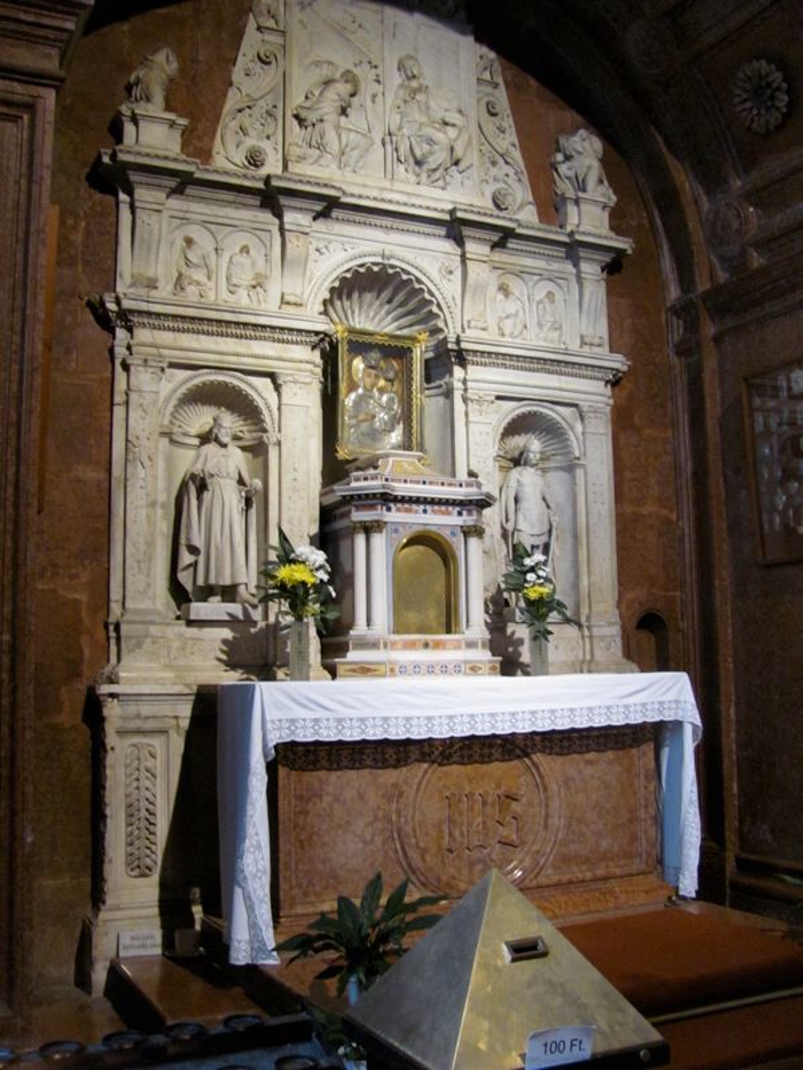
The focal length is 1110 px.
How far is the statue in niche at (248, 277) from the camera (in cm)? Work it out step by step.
Endpoints: (247, 244), (247, 303)
Physical span ~ 38.8 cm
Span in pixels = 303 - 244 = 59 px
Distance from the camera = focal length * physical span / span in pixels = 1110 * 38.8 / 59 = 730.0 cm
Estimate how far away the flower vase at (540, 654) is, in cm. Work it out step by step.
Endpoints: (538, 634), (539, 675)
Physical span ~ 26.8 cm
Span in pixels = sqrt((539 - 538)**2 + (675 - 634)**2) = 41 px
Distance from the camera = focal length * physical span / span in pixels = 1110 * 26.8 / 41 = 725.6 cm
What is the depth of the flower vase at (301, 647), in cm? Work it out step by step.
Endpoints: (299, 621), (299, 680)
Physical span ~ 34.5 cm
Span in pixels = 680 - 621 = 59 px
Distance from the camera = focal length * physical span / span in pixels = 1110 * 34.5 / 59 = 649.1 cm
